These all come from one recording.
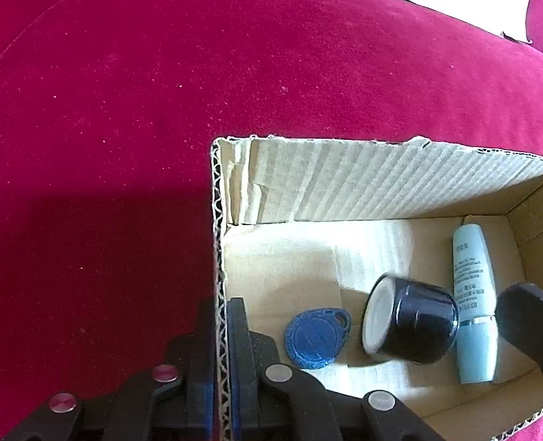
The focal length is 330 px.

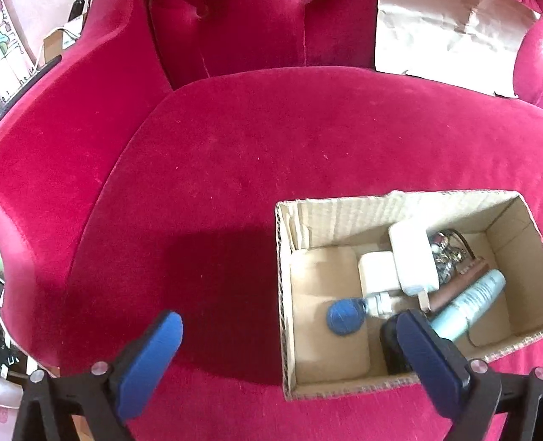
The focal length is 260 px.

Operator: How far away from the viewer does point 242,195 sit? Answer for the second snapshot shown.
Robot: Around 26.1 centimetres.
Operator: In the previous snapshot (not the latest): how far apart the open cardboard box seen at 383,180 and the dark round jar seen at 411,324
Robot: Somewhere around 6.1 centimetres.
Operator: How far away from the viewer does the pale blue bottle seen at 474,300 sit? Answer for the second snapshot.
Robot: Roughly 14.8 centimetres from the viewpoint.
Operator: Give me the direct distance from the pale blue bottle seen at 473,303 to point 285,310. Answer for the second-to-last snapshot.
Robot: About 10.1 centimetres, straight-line.
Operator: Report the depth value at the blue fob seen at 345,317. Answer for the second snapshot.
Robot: About 18.0 centimetres.
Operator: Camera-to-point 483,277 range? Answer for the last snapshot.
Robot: 15.6 centimetres from the camera.
